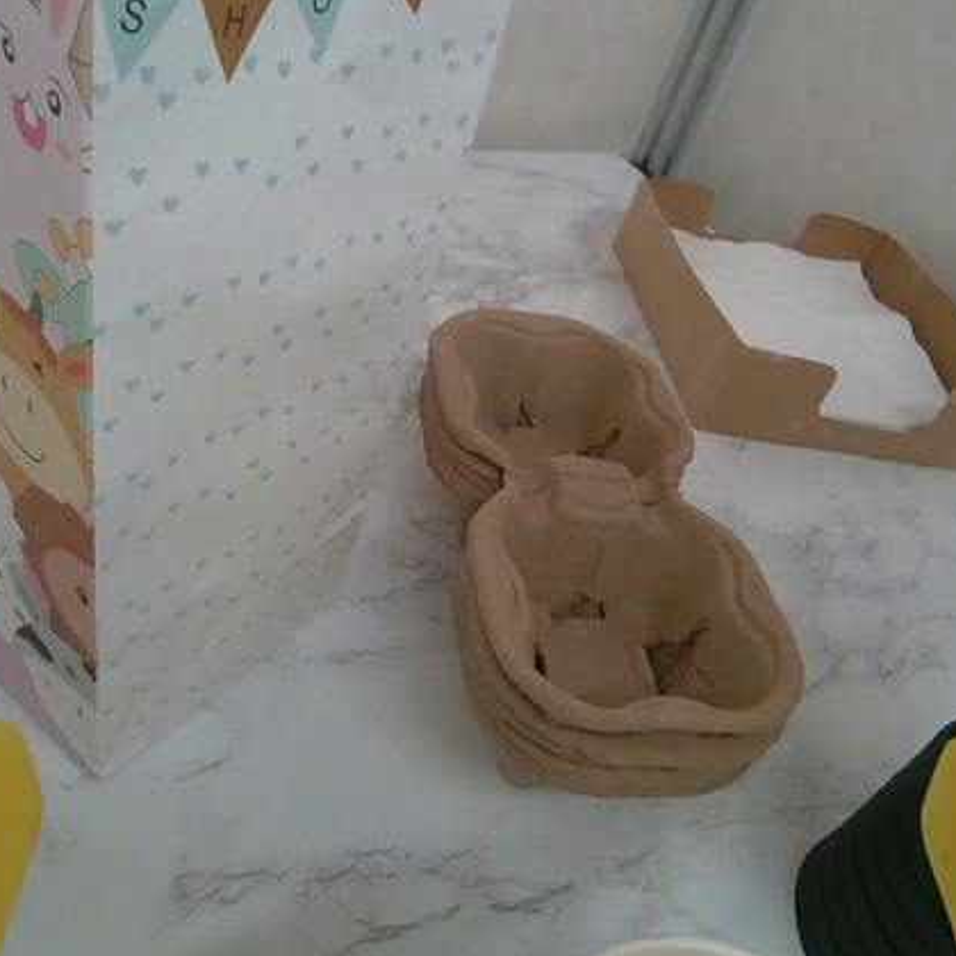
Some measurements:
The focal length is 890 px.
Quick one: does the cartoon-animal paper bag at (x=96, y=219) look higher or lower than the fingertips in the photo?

Higher

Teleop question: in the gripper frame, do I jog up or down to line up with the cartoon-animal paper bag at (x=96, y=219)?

Up

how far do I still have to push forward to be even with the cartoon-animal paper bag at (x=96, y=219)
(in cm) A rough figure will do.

Roughly 8 centimetres

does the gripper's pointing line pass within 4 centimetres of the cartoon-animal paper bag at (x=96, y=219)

No

